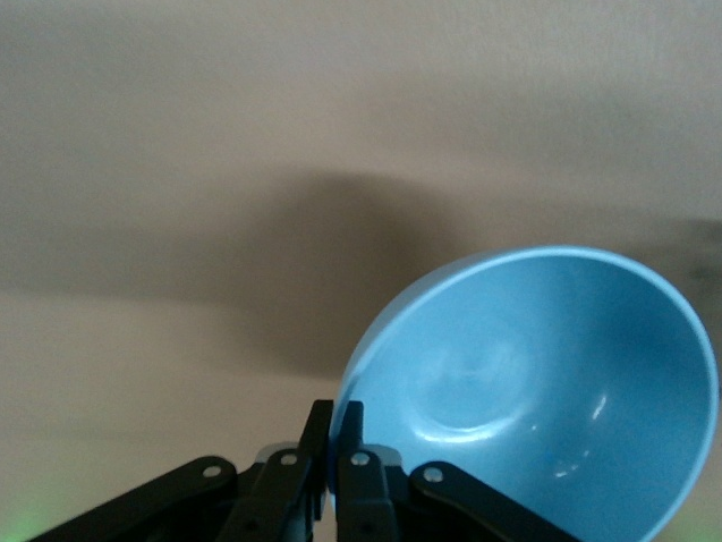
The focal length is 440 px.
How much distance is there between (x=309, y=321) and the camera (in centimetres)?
26.7

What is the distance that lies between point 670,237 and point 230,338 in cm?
26.6

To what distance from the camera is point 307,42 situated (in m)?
0.20

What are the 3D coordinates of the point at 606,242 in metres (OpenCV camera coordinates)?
(0.141, -0.017, 0.249)

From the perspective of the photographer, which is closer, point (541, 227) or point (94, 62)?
point (94, 62)

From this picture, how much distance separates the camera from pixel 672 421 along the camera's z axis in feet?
0.50

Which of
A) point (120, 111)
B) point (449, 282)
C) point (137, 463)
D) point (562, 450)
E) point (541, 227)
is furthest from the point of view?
point (137, 463)

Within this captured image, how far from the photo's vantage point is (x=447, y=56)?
201mm

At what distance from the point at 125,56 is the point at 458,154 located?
0.528 ft

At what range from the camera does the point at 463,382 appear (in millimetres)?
189

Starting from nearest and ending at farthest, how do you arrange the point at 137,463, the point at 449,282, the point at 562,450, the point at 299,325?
1. the point at 449,282
2. the point at 562,450
3. the point at 299,325
4. the point at 137,463

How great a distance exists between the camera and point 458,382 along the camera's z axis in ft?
0.62

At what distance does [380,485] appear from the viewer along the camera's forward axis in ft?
0.34

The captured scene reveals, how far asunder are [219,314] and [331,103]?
0.14 meters

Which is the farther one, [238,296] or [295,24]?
[238,296]

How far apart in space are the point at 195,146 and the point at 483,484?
193 millimetres

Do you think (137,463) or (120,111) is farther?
(137,463)

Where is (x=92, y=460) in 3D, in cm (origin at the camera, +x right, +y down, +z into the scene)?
(-19.7, 14.0, 32.0)

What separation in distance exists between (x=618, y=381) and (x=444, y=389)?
0.07m

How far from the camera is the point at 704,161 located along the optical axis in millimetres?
228

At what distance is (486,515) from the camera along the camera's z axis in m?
0.09

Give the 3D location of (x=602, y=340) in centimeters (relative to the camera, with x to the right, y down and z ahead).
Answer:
(9.5, 2.7, 17.1)

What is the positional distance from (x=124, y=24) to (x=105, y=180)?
0.07m
